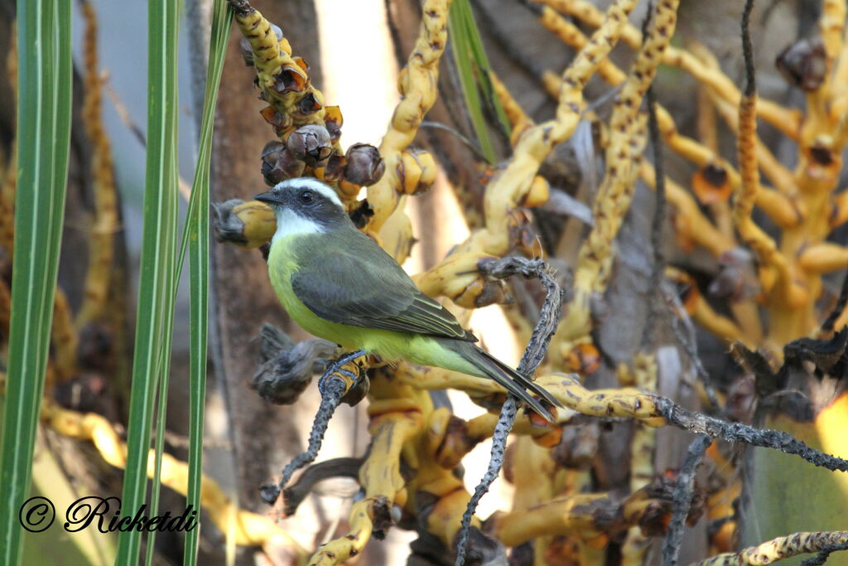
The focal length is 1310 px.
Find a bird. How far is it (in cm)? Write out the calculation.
Location: (366, 292)
Endpoints: (254, 198), (550, 419)
Span in the image = √((550 − 254)² + (419 − 198)²) = 369 px
Physical span ≈ 15.4 cm
Distance from the camera = focal length × physical span / span in the image = 1310 × 15.4 / 369 = 54.7 cm
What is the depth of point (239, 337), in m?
0.68
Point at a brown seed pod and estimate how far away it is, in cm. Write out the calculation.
Location: (804, 64)
Endpoints: (797, 85), (813, 37)
Span in the image = √((813 − 797)² + (85 − 37)²) = 51 px
Physical span ≈ 2.7 cm
Distance from the camera = focal length × physical span / span in the image = 1310 × 2.7 / 51 = 69.4 cm
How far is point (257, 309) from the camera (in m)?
0.69
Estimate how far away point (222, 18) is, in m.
0.42
